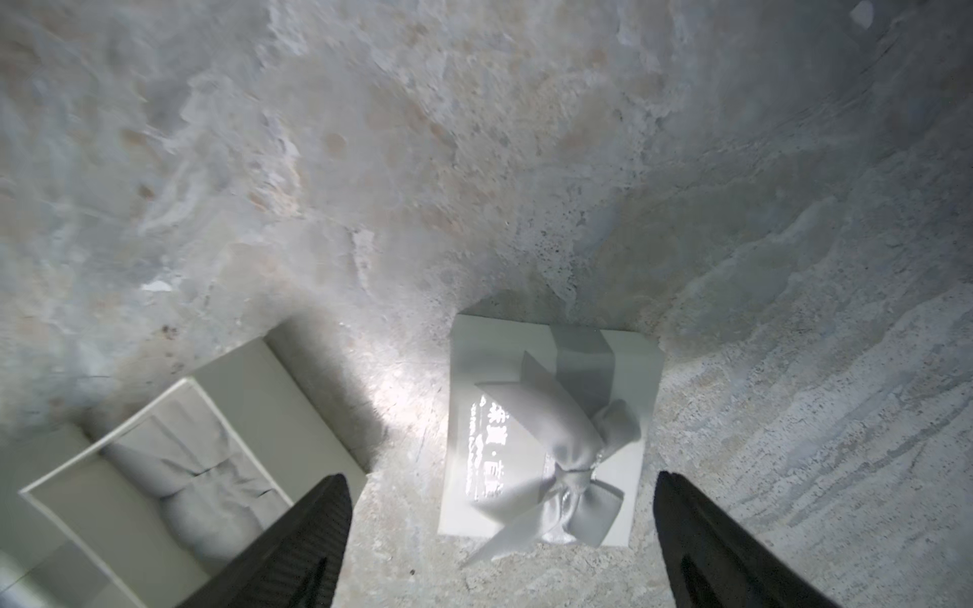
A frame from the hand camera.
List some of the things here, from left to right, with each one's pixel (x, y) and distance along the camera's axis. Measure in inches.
open white box: [121, 529], 5.2 in
gift box lid: [496, 470], 4.8 in

